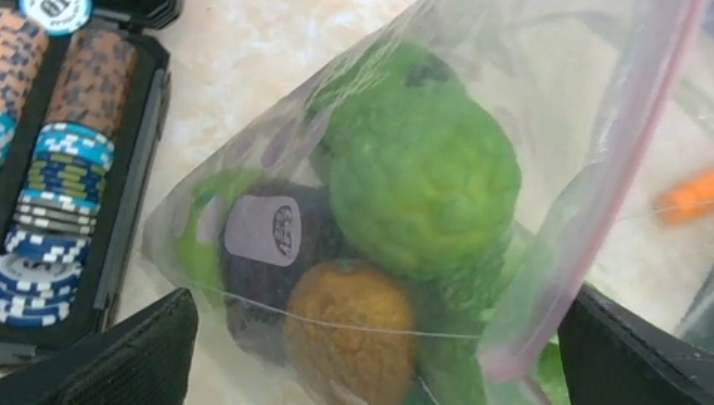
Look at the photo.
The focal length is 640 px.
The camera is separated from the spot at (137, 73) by 39.8 cm.
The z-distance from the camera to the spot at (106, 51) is 38.0 cm.
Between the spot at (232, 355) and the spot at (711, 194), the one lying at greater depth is the spot at (711, 194).
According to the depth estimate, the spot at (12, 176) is 34.4 cm from the camera.
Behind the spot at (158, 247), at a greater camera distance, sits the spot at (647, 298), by 8.7 cm.
